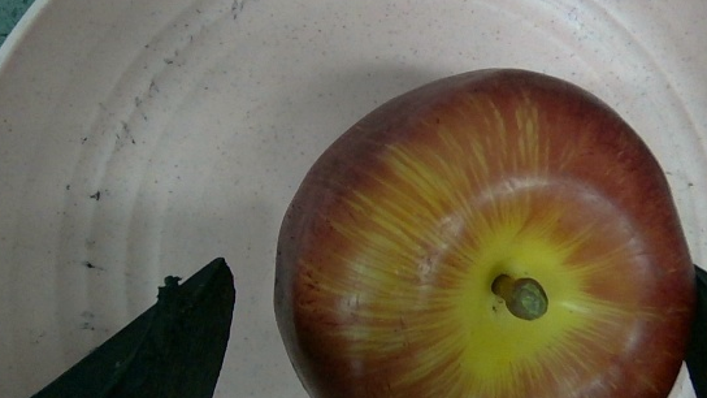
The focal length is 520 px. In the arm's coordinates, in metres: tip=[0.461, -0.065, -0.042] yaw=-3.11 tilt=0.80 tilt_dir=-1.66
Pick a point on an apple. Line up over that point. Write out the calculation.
Apple: pixel (484, 269)
Spot straight below the gripper: (447, 277)
Gap right in the image ≈ 0.000 m
Gap up in the image ≈ -0.001 m
Image right, in the arm's axes = (cos(yaw), sin(yaw)) = (cos(-3.11), sin(-3.11)) = (-1.000, -0.032)
Image up, in the arm's axes = (-sin(yaw), cos(yaw)) = (0.032, -1.000)
Move = gap right × image right + gap up × image up = 0.000 × (-1.000, -0.032) + (-0.001) × (0.032, -1.000) = (0.000, 0.001) m
Goal = tip + move = (0.461, -0.065) + (0.000, 0.001) = (0.461, -0.064) m
Distance to move = √(0.000² + 0.001²) = 0.001 m
Lined up before moving (within 0.02 m)? 0.001 < 0.02, so yes
